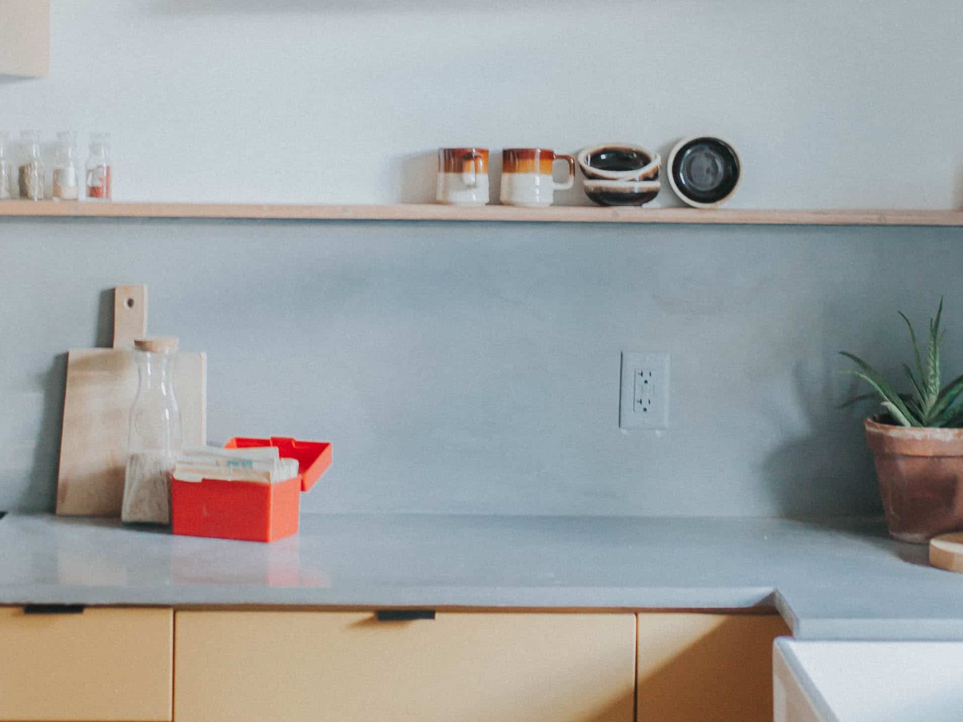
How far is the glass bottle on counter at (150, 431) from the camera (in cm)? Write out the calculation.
Endpoints: (162, 337), (147, 523)
True span ≈ 28.3 cm
Span in the image = √((162 − 147)² + (523 − 337)²) = 187 px
Focal length ≈ 1980 px
Depth = focal length × true span ÷ span in the image = 1980 × 28.3 ÷ 187 = 299.6 cm
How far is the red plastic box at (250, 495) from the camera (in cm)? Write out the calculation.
Endpoints: (174, 469), (327, 468)
True span ≈ 22.5 cm
Span in the image = √((327 − 174)² + (469 − 468)²) = 153 px
Depth = focal length × true span ÷ span in the image = 1980 × 22.5 ÷ 153 = 291.2 cm
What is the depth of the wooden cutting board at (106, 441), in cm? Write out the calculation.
Endpoints: (116, 346), (115, 516)
True span ≈ 26.5 cm
Span in the image = √((116 − 115)² + (516 − 346)²) = 170 px
Depth = focal length × true span ÷ span in the image = 1980 × 26.5 ÷ 170 = 308.6 cm
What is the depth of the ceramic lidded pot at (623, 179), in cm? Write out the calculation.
Endpoints: (575, 168), (661, 168)
True span ≈ 13.7 cm
Span in the image = 661 − 575 = 86 px
Depth = focal length × true span ÷ span in the image = 1980 × 13.7 ÷ 86 = 315.4 cm
